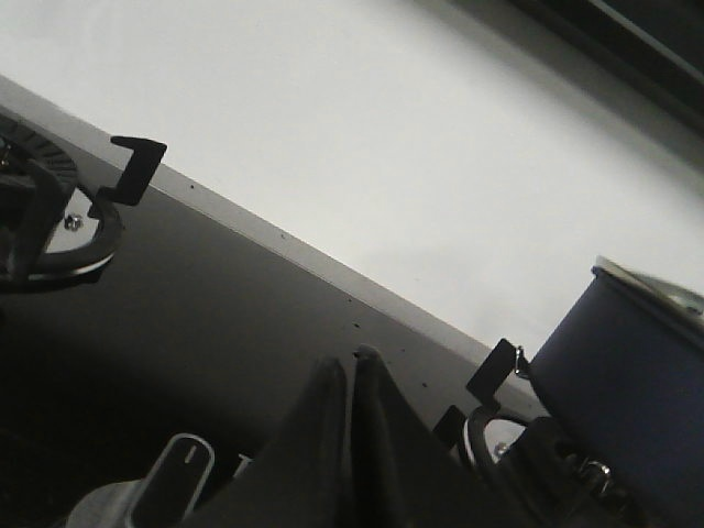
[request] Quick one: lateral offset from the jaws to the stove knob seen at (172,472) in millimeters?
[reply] 40 millimetres left, approximately.
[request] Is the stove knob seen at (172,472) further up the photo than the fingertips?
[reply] No.
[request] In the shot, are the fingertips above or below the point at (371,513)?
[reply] The fingertips appear above the point at (371,513) in the shot.
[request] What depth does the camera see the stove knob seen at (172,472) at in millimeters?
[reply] 121 millimetres or so.
